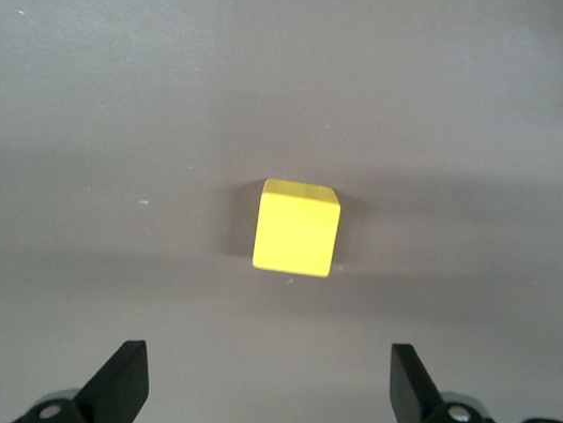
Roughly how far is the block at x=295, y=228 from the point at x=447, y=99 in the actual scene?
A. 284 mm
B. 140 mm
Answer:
B. 140 mm
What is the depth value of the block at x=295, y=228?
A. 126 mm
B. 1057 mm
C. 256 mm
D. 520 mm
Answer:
C. 256 mm
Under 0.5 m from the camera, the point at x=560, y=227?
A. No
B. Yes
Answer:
B. Yes
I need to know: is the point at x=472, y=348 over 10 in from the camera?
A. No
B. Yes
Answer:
B. Yes
